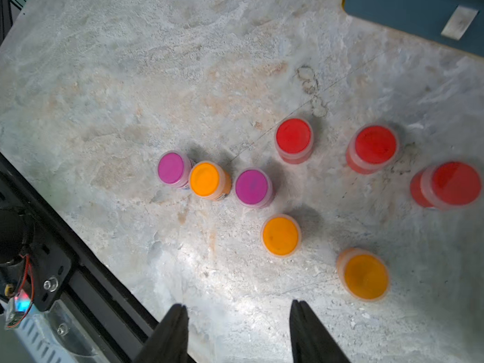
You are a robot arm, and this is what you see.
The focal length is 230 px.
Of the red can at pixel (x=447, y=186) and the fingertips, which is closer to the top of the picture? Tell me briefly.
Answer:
The red can at pixel (x=447, y=186) is closer to the top edge than the fingertips.
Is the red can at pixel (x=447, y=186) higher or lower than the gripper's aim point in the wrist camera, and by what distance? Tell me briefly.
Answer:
1.2 cm up relative to the gripper axis.
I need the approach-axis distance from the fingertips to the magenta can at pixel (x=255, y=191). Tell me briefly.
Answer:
About 11.7 cm.
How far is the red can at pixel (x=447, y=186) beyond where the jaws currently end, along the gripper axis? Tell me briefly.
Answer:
Approx. 8.3 cm.
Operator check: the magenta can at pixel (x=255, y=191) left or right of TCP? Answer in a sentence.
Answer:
Pretty sure it's right.
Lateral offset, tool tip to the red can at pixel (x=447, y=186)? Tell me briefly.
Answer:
For the red can at pixel (x=447, y=186): 14.8 cm right.
